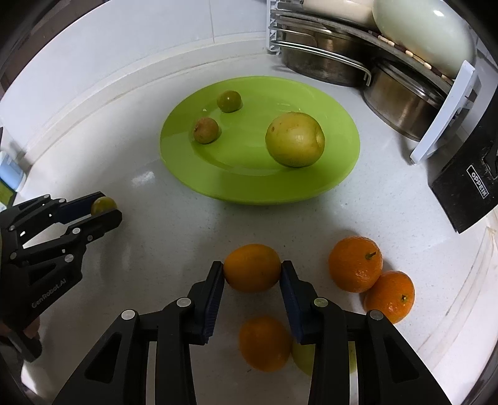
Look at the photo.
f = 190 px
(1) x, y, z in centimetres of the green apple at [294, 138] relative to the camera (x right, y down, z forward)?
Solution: (3.3, -5.8, 13.7)
